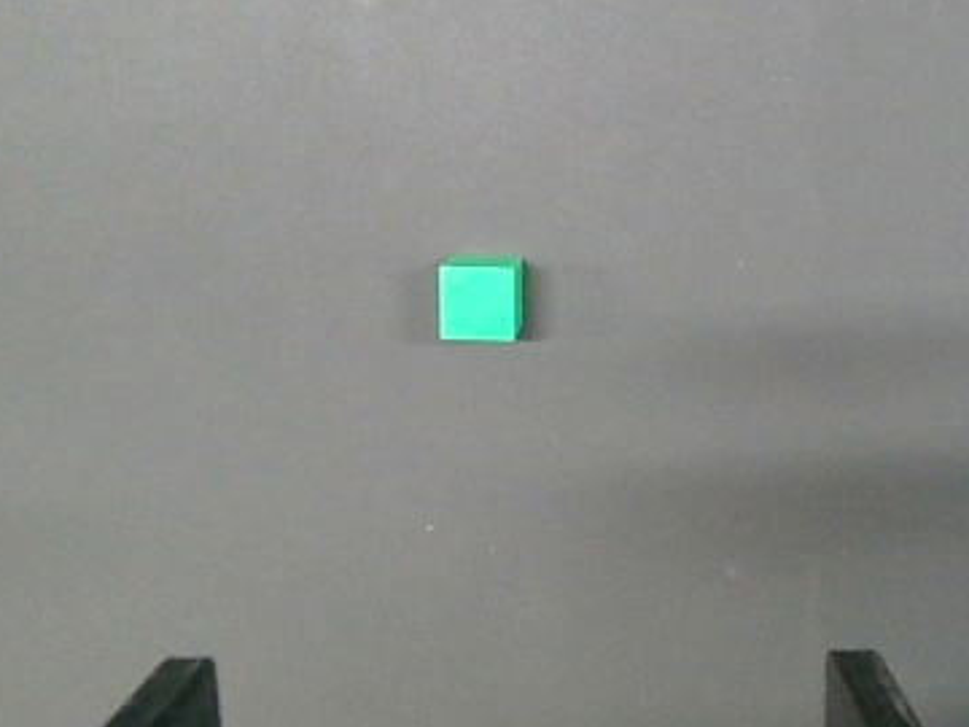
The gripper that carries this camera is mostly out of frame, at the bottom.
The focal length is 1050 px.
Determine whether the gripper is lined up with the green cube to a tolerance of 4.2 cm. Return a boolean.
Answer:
false
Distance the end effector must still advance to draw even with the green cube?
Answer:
approx. 32.4 cm
